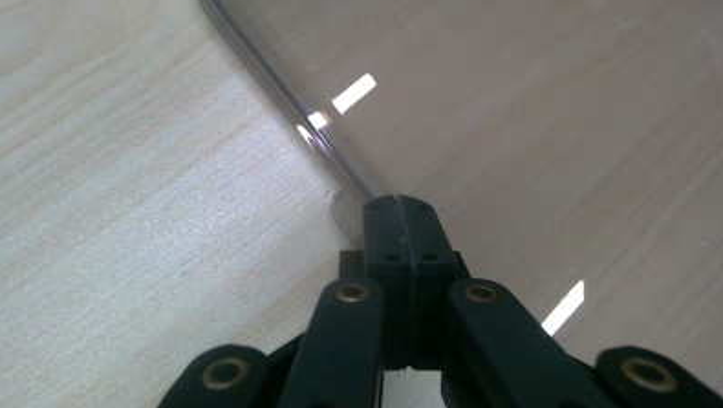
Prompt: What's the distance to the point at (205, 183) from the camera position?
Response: 4.4 in

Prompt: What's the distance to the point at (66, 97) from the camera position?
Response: 4.3 in

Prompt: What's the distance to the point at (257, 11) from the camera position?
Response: 4.8 in

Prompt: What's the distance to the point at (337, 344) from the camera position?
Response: 2.3 in

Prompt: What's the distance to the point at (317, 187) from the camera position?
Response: 4.7 in

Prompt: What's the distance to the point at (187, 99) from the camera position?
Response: 4.5 in

